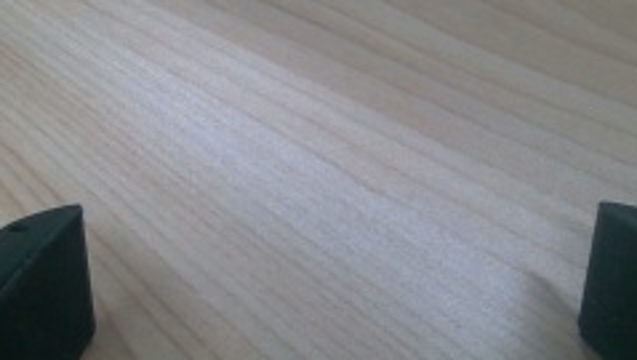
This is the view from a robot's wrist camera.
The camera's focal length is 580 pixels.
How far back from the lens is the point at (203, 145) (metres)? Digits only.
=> 0.123
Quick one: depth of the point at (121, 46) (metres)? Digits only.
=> 0.137
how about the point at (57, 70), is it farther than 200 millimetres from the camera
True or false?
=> false
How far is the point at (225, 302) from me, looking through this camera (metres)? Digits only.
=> 0.105
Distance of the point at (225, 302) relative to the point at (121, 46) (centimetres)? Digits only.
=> 7.0
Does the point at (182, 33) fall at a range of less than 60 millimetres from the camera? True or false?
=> false
